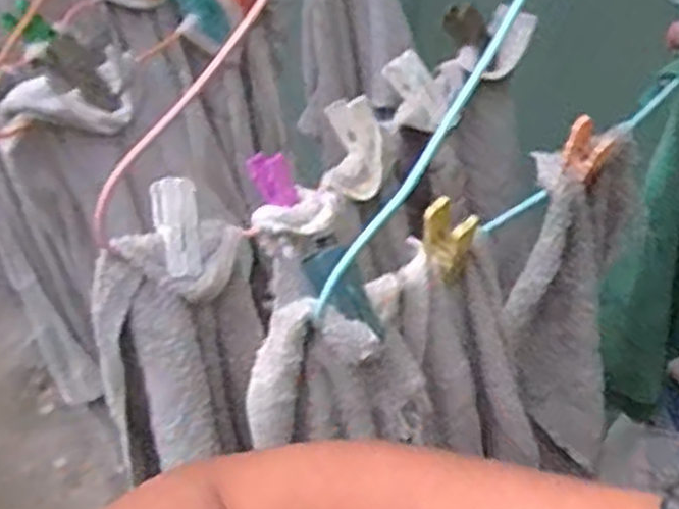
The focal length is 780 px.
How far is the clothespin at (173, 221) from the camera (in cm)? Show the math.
Endpoints: (171, 177), (181, 279)
Physical size ≈ 6.2 cm
Size in the image = √((181 - 171)² + (279 - 177)²) = 102 px
Distance from the camera = focal length × physical size / size in the image = 780 × 6.2 / 102 = 47.4 cm
